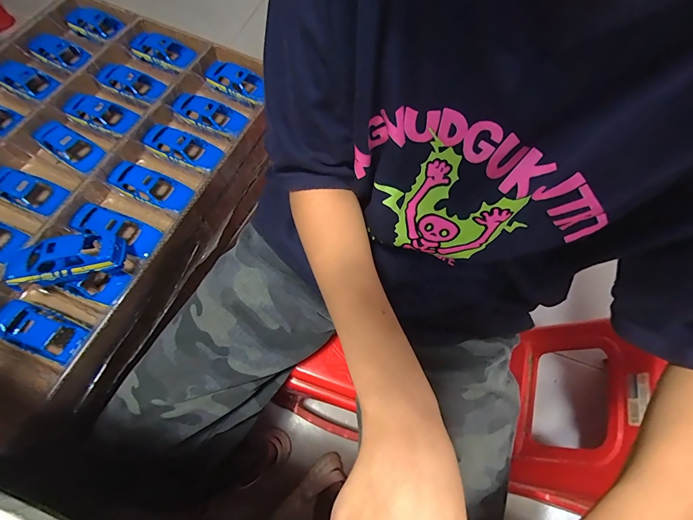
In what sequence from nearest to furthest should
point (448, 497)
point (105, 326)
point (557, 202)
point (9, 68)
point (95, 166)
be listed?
1. point (448, 497)
2. point (557, 202)
3. point (105, 326)
4. point (95, 166)
5. point (9, 68)

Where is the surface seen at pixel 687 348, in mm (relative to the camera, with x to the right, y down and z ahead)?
(264, 68, 266)

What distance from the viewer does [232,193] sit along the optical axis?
57.7cm

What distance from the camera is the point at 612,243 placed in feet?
0.94

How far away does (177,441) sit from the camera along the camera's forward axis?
42.4 centimetres

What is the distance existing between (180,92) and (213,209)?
0.711 ft

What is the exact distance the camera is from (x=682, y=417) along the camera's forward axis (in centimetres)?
24.0

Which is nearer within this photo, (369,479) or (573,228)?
(369,479)

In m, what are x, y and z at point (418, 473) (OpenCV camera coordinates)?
(0.038, 0.113, 0.182)

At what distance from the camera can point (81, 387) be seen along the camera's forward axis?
416mm

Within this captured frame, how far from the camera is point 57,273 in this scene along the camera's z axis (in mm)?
411

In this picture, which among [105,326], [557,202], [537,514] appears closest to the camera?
[557,202]

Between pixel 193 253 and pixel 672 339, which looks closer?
pixel 672 339

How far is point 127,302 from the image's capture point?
1.424 feet

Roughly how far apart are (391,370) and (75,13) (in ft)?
2.72

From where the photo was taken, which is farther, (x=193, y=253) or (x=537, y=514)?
(x=537, y=514)

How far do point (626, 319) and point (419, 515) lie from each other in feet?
0.95

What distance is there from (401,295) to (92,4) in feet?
2.46

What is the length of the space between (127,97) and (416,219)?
1.883ft

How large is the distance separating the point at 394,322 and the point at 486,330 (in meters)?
0.23

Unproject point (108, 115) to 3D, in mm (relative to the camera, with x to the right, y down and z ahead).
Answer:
(-390, -237, 564)

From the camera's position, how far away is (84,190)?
18.79 inches

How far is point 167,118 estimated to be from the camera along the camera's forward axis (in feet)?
1.87
